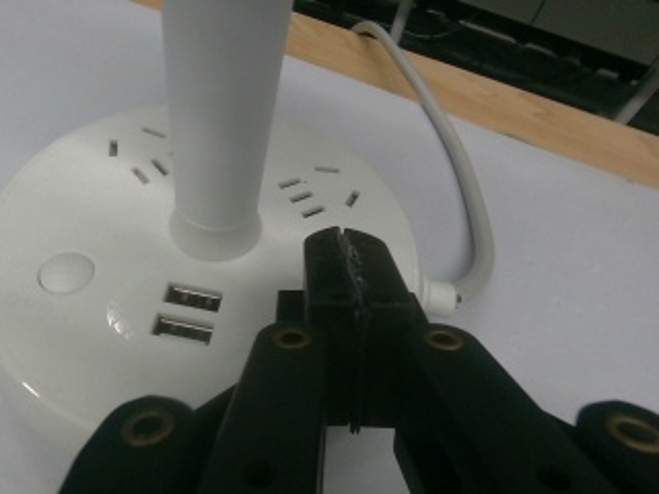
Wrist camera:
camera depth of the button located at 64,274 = 10 cm.
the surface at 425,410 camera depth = 7 cm.
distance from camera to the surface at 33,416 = 9 cm.
